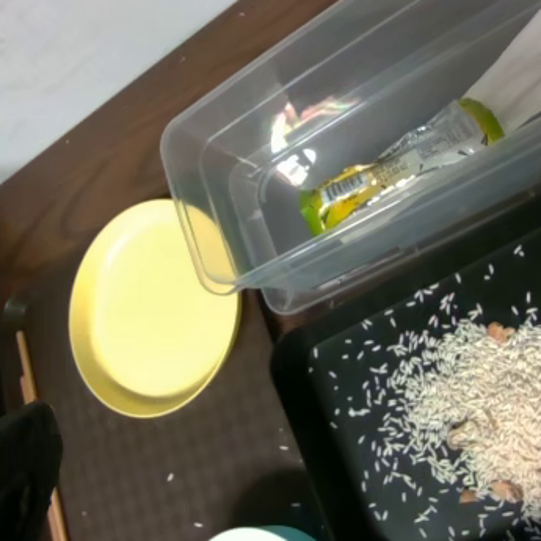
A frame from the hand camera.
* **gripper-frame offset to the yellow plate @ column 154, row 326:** left: 13.4 cm, down: 16.6 cm and forward: 31.2 cm
